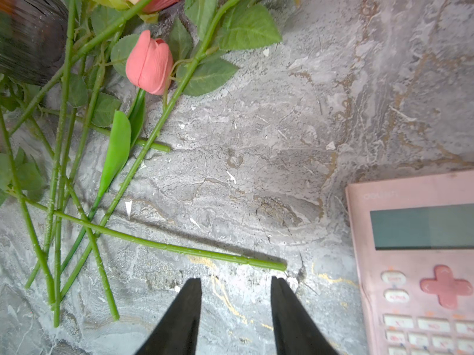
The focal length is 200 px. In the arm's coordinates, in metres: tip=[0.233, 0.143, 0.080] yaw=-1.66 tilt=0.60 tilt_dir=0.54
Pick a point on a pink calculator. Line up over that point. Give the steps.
Pink calculator: at (441, 245)
Going straight down, the gripper lands at: (272, 242)
Error right in the image: about 0.101 m
Error up in the image: about 0.013 m
Image right, in the arm's axes = (cos(yaw), sin(yaw)) = (cos(-1.66), sin(-1.66)) = (-0.089, -0.996)
Image up, in the arm's axes = (-sin(yaw), cos(yaw)) = (0.996, -0.089)
Move = error right * image right + error up * image up = 0.101 * (-0.089, -0.996) + 0.013 * (0.996, -0.089) = (0.004, -0.102) m
Target = tip + move = (0.233, 0.143) + (0.004, -0.102) = (0.237, 0.041) m
Length of the move = sqrt(0.004^2 + (-0.102)^2) = 0.102 m
Lined up to begin with (within 0.02 m)? 0.102 >= 0.02, so no
